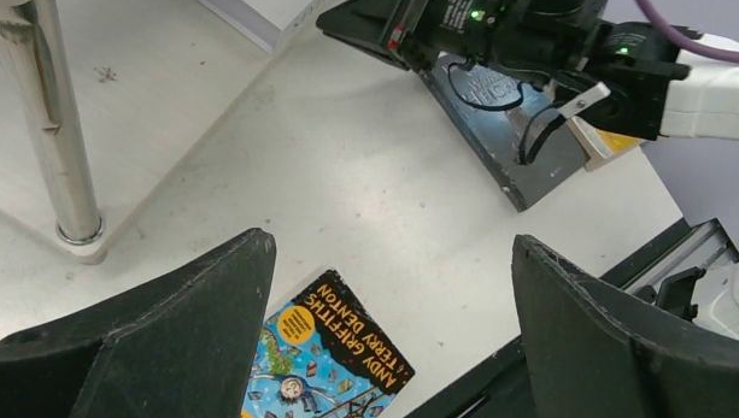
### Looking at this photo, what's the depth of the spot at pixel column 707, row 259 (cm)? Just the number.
73.1

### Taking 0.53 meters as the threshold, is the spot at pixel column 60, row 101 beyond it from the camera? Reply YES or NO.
NO.

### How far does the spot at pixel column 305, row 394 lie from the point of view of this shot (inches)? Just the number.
17.9

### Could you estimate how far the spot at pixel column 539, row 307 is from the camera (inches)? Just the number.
4.6

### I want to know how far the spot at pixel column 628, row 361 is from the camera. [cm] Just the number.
6.8

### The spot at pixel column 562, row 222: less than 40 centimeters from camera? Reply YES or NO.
NO.

